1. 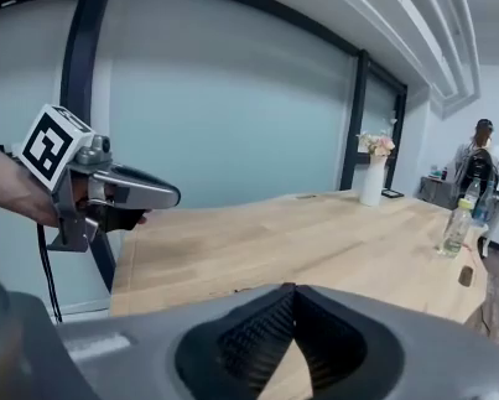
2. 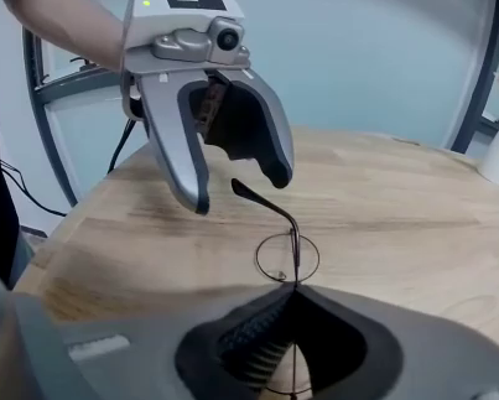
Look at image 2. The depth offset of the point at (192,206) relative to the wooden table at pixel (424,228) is -7 cm.
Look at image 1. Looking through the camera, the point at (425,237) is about 46 cm away.
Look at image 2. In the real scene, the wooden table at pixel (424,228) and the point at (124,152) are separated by 125 cm, point to point.
